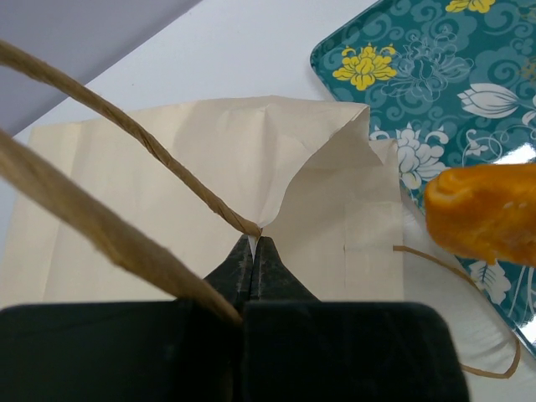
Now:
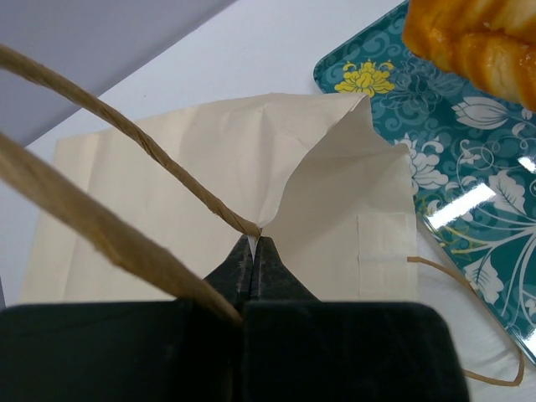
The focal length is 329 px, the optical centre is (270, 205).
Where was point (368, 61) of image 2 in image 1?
[369, 45]
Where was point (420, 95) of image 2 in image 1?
[424, 82]
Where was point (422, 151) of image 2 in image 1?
[426, 142]
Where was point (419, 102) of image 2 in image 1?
[422, 89]
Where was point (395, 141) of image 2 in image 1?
[397, 133]
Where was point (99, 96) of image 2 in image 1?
[89, 85]
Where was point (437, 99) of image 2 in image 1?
[442, 86]
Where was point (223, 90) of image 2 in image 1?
[214, 77]
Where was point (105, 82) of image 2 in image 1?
[93, 68]
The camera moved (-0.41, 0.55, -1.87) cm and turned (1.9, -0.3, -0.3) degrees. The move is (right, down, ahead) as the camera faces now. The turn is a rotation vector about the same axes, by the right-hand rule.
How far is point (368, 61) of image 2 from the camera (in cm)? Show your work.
In image 1: (369, 45)
Lens distortion: small
Without the rotation = (369, 45) rotated by (-1.9, 0.3, 0.3) degrees = (370, 59)
Parallax in x = 370 - 368 = 2 px, too small to triangulate
Depth: about 37.4 cm
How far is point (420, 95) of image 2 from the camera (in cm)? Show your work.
In image 1: (424, 82)
Lens distortion: small
Without the rotation = (424, 82) rotated by (-1.9, 0.3, 0.3) degrees = (425, 95)
Parallax in x = 425 - 420 = 5 px, too small to triangulate
Depth: about 34.6 cm
